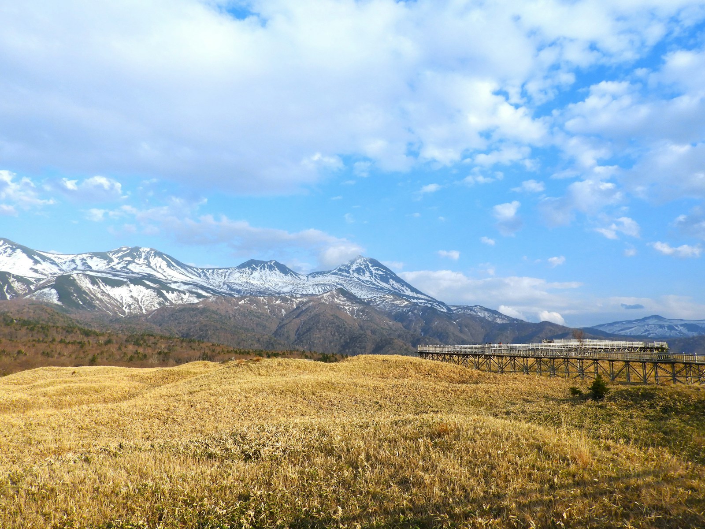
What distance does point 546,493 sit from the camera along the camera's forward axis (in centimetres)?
902

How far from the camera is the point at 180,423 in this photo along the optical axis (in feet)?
81.5

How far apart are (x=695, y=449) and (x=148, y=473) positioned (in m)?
19.9

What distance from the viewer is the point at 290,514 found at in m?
8.80

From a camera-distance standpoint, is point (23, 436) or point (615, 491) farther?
point (23, 436)

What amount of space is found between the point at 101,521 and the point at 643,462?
48.1ft

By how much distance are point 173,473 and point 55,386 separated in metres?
39.7

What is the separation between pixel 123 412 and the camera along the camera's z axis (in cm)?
2733

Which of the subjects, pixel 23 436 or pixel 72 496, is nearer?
pixel 72 496

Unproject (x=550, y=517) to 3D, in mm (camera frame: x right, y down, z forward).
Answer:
(4078, 5212, 7824)

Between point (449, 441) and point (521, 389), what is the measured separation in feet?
88.6

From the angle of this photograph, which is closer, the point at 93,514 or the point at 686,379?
the point at 93,514

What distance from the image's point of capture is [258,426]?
18.5 m

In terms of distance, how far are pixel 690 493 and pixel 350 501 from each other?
301 inches

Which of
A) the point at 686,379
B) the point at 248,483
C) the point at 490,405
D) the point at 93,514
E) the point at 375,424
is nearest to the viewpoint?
the point at 93,514

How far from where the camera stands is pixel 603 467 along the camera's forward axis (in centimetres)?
1045

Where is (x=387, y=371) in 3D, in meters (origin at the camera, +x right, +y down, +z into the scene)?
(4.65, 14.41, 51.03)

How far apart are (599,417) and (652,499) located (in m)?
16.5

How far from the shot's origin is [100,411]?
2744cm

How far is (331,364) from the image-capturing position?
5706 centimetres

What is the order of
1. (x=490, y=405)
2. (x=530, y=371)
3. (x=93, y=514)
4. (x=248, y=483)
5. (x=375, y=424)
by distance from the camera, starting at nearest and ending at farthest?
(x=93, y=514) < (x=248, y=483) < (x=375, y=424) < (x=490, y=405) < (x=530, y=371)

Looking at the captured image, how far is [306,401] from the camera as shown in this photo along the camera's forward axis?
1246 inches

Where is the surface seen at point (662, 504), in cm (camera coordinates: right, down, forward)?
(662, 511, 811)
